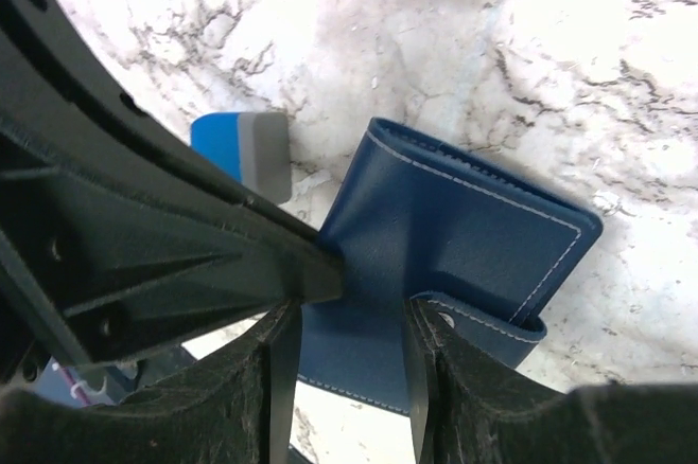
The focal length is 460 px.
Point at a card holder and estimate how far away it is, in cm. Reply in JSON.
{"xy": [443, 229], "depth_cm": 13.7}
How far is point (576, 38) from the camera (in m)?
0.14
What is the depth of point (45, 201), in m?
0.11
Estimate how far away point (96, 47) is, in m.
0.29
